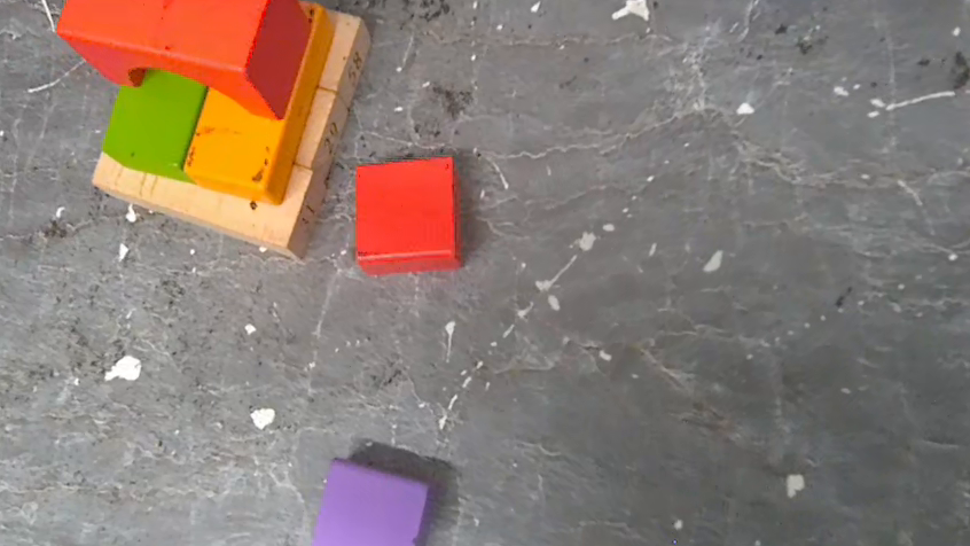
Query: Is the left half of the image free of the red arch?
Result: no
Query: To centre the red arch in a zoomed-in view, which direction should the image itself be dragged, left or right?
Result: right
